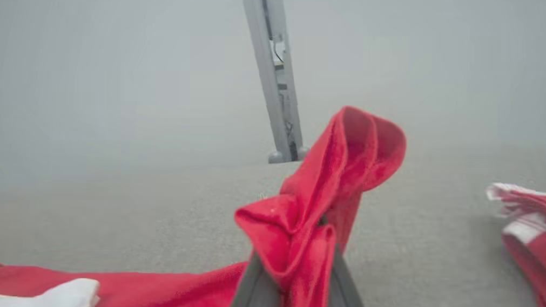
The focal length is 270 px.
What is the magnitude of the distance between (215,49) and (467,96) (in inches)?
22.60

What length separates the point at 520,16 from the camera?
1.652 ft

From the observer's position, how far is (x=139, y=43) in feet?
2.048

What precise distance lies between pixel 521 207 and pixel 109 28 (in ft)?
2.472

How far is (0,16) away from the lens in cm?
62.4

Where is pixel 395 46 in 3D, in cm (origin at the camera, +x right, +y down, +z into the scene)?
(25.6, -22.6, 56.3)

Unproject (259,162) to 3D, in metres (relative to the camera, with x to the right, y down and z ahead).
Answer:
(-0.036, 0.023, 0.724)

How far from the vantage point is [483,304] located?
157 mm

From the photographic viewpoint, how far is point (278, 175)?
353 millimetres

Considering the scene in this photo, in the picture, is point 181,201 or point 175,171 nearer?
point 181,201

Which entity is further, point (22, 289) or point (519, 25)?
point (519, 25)

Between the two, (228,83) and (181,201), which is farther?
(228,83)

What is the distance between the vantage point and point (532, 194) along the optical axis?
168 millimetres

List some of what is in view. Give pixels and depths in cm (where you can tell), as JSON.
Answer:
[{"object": "grey upright post", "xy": [271, 75], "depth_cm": 62.8}, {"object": "red cloth", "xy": [347, 156]}]

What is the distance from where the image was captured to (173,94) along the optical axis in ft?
2.185

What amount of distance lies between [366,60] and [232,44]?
11.48 inches

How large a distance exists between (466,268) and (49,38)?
857 millimetres

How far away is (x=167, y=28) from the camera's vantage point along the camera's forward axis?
1.984 ft
